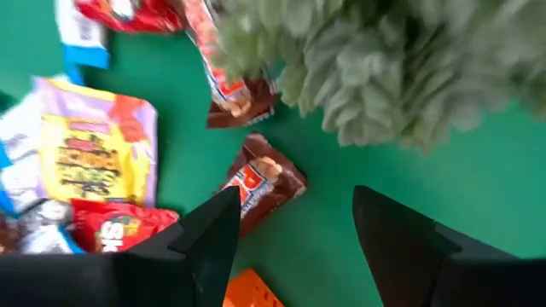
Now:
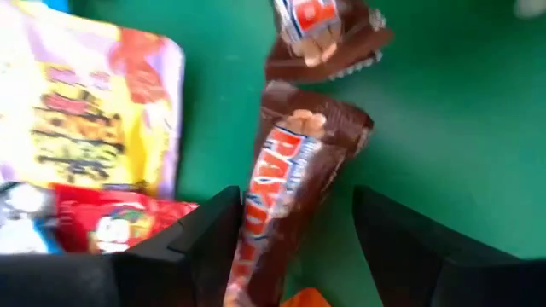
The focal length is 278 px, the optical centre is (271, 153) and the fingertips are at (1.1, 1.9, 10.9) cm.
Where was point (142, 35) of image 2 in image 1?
[129, 98]
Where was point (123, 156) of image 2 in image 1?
[119, 178]
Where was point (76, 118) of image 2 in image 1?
[87, 153]
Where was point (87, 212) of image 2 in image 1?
[95, 218]
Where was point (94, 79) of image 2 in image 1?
[99, 127]
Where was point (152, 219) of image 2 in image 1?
[139, 222]
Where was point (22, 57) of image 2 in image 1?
[53, 115]
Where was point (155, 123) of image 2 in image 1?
[140, 155]
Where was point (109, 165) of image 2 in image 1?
[110, 185]
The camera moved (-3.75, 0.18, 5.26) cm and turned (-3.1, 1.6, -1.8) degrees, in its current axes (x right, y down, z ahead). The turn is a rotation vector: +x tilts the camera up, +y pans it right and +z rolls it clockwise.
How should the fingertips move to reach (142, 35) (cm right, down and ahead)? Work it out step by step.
Same point in image 1: (129, 98)
Lens distortion: small
Without the rotation = (129, 98) rotated by (3.1, -1.6, 1.8) degrees = (119, 77)
Disparity in y = 77 − 35 = 42 px
Pixels from centre = 77 − 153 = -76 px
Depth = (focal length × move down − pixels from centre × move ahead) / disparity = (278 × 0.18 − (-76) × 5.26) / 42 = (50.04 − (-399.76)) / 42 = 449.8 / 42 = 10.7 cm
Right of the camera = (x − centre x) × depth / focal length = (142 − 271) × 10.7 / 278 = -5.0 cm
Down from the camera = (y − centre y) × depth / focal length = (35 − 153) × 10.7 / 278 = -4.5 cm
Offset = (right, down, depth) − fingertips = (-5.0, -4.5, 10.7) − (1.1, 1.9, 10.9) = (-6.1, -6.4, -0.2) cm
Between the fingers? no
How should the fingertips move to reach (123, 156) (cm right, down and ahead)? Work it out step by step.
Same point in image 1: (119, 178)
Lens distortion: small, but there's too little parallax to triangulate reliably
Depth ≈ 12.2 cm
Right of the camera = (x − centre x) × depth / focal length = (123 − 271) × 12.2 / 278 = -6.5 cm
Down from the camera = (y − centre y) × depth / focal length = (156 − 153) × 12.2 / 278 = 0.1 cm
Offset = (right, down, depth) − fingertips = (-6.5, 0.1, 12.2) − (1.1, 1.9, 10.9) = (-7.6, -1.8, 1.3) cm
Between the fingers? no
